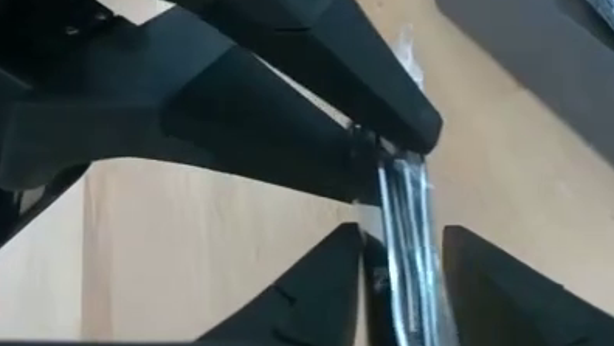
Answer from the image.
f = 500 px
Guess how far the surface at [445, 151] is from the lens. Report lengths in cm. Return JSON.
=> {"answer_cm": 20.6}
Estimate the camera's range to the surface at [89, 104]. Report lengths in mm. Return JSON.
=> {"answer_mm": 105}
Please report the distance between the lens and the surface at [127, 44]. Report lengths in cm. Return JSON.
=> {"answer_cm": 12.0}
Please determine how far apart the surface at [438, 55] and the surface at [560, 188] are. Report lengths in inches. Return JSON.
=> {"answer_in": 3.4}
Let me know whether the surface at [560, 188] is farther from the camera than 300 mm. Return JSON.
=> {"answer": false}
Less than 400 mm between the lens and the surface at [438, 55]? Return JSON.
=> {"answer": true}
